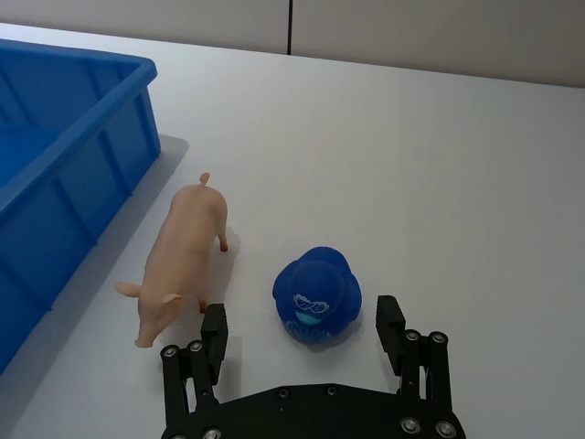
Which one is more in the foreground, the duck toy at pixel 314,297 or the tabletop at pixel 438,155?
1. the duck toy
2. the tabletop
1
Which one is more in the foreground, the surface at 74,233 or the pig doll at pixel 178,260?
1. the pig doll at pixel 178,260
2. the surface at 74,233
1
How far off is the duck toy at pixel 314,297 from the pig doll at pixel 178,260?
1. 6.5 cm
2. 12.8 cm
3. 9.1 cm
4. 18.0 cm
1
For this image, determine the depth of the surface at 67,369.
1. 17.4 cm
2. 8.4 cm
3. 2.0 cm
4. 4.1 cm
1
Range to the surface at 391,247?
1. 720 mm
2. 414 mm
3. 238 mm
3
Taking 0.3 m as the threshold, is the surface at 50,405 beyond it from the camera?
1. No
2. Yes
1
